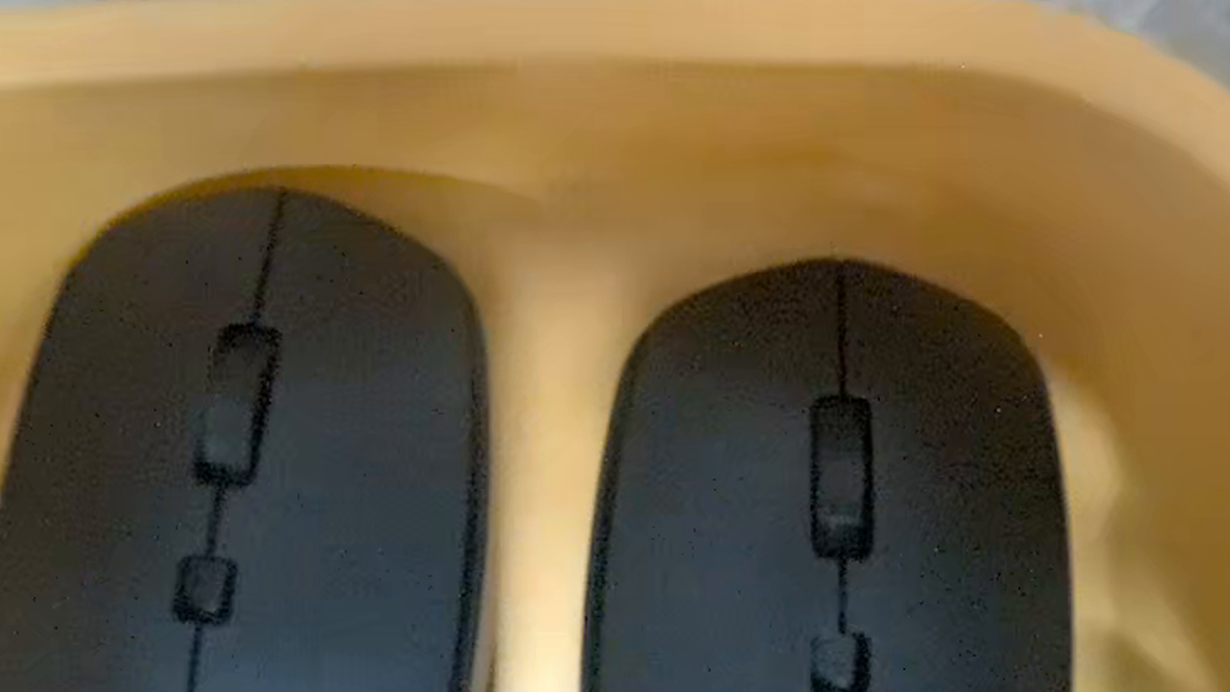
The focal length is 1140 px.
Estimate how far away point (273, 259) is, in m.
0.130
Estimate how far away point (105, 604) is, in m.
0.128
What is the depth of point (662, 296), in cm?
14.9
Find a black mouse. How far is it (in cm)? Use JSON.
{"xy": [831, 604], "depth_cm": 12.7}
